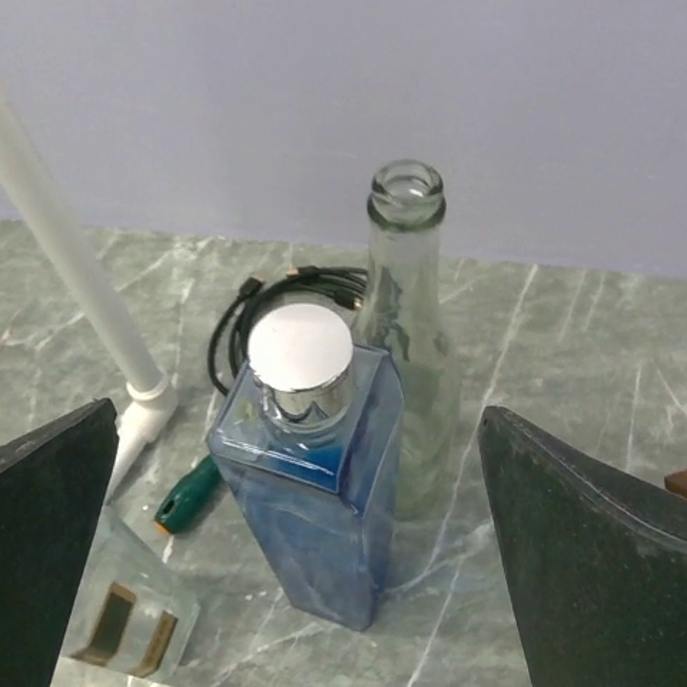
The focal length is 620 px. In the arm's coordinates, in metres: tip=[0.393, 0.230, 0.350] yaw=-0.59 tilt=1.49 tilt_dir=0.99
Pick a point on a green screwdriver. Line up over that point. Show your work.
Green screwdriver: at (188, 494)
Going straight down, the gripper lands at: (363, 652)
Offset right in the picture ≈ -0.128 m
Offset up in the picture ≈ 0.107 m
Picture right, in the arm's axes = (cos(yaw), sin(yaw)) = (cos(-0.59), sin(-0.59)) = (0.831, -0.556)
Picture up, in the arm's axes = (-sin(yaw), cos(yaw)) = (0.556, 0.831)
Move = offset right * picture right + offset up * picture up = -0.128 * (0.831, -0.556) + 0.107 * (0.556, 0.831) = (-0.047, 0.160) m
Goal = tip + move = (0.393, 0.230) + (-0.047, 0.160) = (0.346, 0.390) m
Distance to move = sqrt((-0.047)^2 + 0.160^2) = 0.167 m
Lined up to begin with (within 0.02 m)? 0.167 >= 0.02, so no
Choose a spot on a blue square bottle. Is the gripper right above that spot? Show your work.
Blue square bottle: at (317, 487)
Going straight down, the gripper lands at: (363, 652)
Offset right in the picture ≈ -0.002 m
Offset up in the picture ≈ 0.011 m
Picture right, in the arm's axes = (cos(yaw), sin(yaw)) = (cos(-0.59), sin(-0.59)) = (0.831, -0.556)
Picture up, in the arm's axes = (-sin(yaw), cos(yaw)) = (0.556, 0.831)
Move = offset right * picture right + offset up * picture up = -0.002 * (0.831, -0.556) + 0.011 * (0.556, 0.831) = (0.004, 0.010) m
Goal = tip + move = (0.393, 0.230) + (0.004, 0.010) = (0.397, 0.240) m
Distance to move = sqrt(0.004^2 + 0.010^2) = 0.011 m
Lined up (within 0.02 m)? 0.011 < 0.02, so yes
